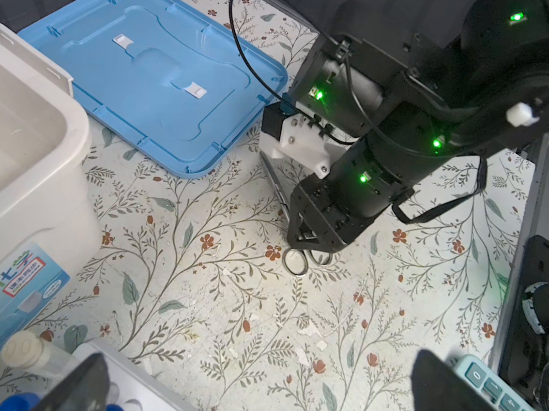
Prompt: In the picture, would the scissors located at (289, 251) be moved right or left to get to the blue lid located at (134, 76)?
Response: left

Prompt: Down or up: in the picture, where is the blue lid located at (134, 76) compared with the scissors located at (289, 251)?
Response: up

